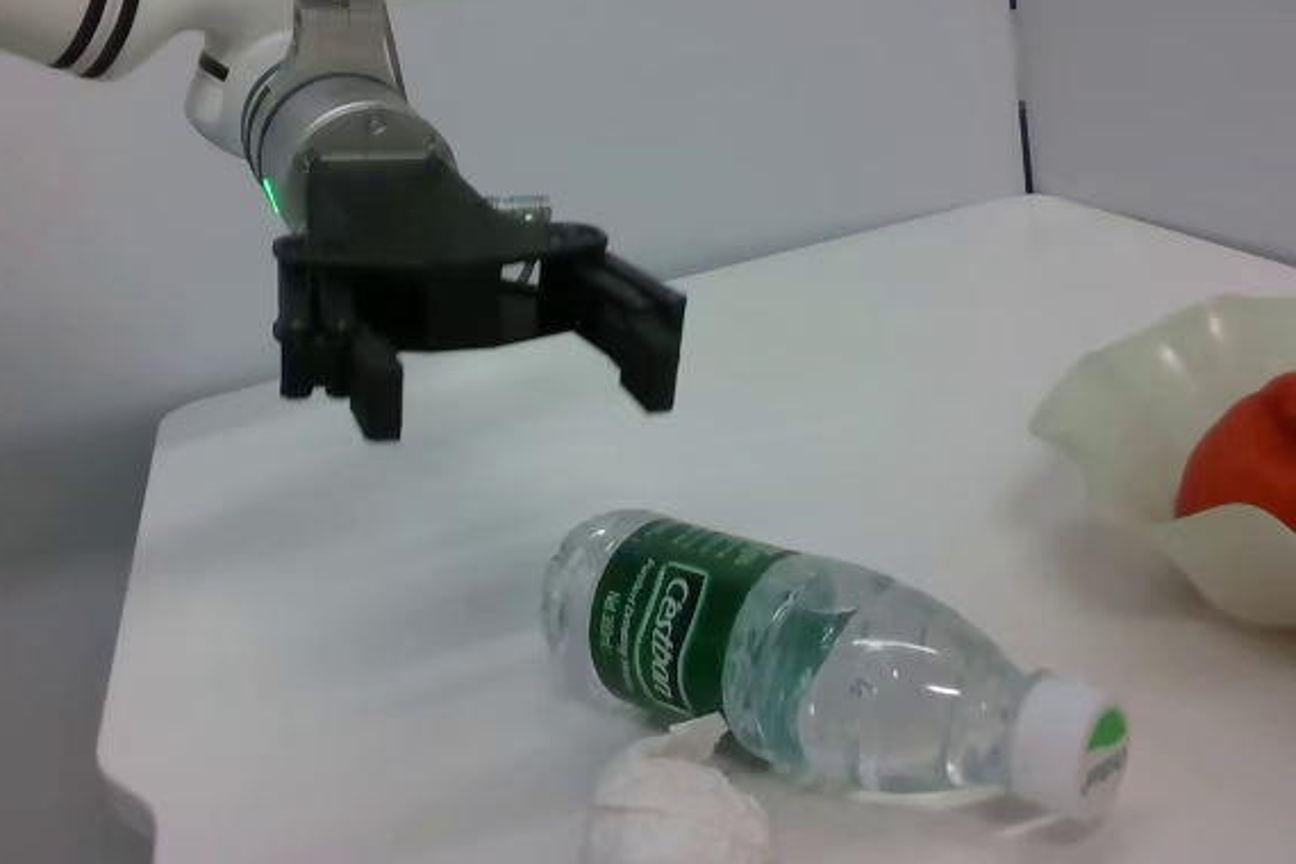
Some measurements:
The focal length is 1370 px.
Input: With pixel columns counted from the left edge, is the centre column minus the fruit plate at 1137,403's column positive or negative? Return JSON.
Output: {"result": "negative"}
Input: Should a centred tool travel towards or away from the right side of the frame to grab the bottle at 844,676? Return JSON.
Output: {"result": "towards"}
